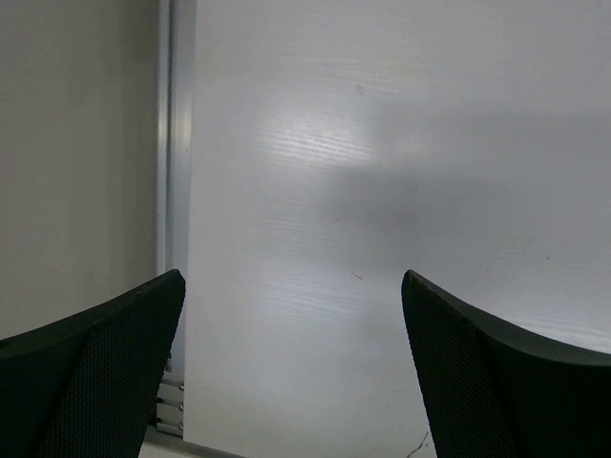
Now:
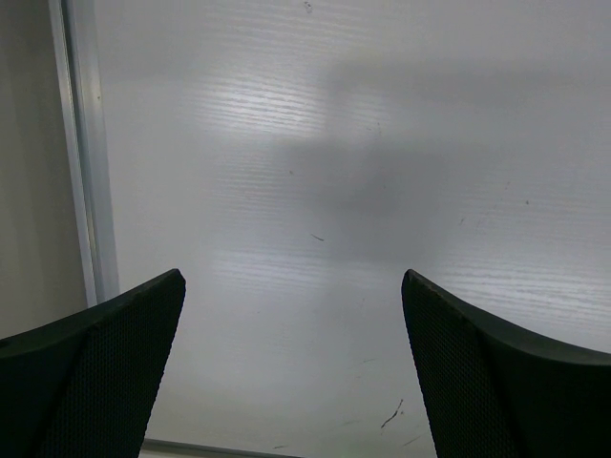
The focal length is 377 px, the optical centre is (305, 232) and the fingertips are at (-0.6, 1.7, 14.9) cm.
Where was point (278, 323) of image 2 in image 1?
[317, 349]
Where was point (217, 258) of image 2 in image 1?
[269, 287]
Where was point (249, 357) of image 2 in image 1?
[288, 378]
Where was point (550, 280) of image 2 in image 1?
[572, 331]
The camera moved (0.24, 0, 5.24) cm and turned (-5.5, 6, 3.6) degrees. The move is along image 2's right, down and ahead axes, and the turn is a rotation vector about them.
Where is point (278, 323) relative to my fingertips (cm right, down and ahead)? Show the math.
Same point in image 1: (317, 349)
Lens distortion: small
Corrected for the turn = (317, 349) rotated by (5.5, -6, -3.6) degrees = (284, 311)
Disparity in y = 311 − 323 = -12 px
Pixels from centre = 311 − 232 = 79 px
Depth = (focal length × move down − pixels from centre × move ahead) / disparity = (377 × 0 − 79 × 5.24) / (-12) = (0 − 413.96) / (-12) = -413.96 / (-12) = 34.5 cm
Right of the camera = (x − centre x) × depth / focal length = (278 − 305) × 34.5 / 377 = -2.5 cm
Down from the camera = (y − centre y) × depth / focal length = (323 − 232) × 34.5 / 377 = 8.3 cm
From the fingertips = (right, down, depth) − fingertips = (-2.5, 8.3, 34.5) − (-0.6, 1.7, 14.9) = (-1.9, 6.6, 19.6) cm
Between the fingers? no
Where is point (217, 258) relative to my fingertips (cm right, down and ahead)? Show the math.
Same point in image 1: (269, 287)
Lens distortion: small
Corrected for the turn = (269, 287) rotated by (5.5, -6, -3.6) degrees = (232, 254)
Disparity in x = 232 − 217 = 15 px
Pixels from centre = 232 − 305 = -73 px
Depth = (focal length × move right − pixels from centre × move ahead) / disparity = (377 × 0.24 − (-73) × 5.24) / 15 = (90.48 − (-382.52)) / 15 = 473 / 15 = 31.5 cm
Right of the camera = (x − centre x) × depth / focal length = (217 − 305) × 31.5 / 377 = -7.4 cm
Down from the camera = (y − centre y) × depth / focal length = (258 − 232) × 31.5 / 377 = 2.2 cm
From the fingertips = (right, down, depth) − fingertips = (-7.4, 2.2, 31.5) − (-0.6, 1.7, 14.9) = (-6.8, 0.5, 16.6) cm
Between the fingers? no
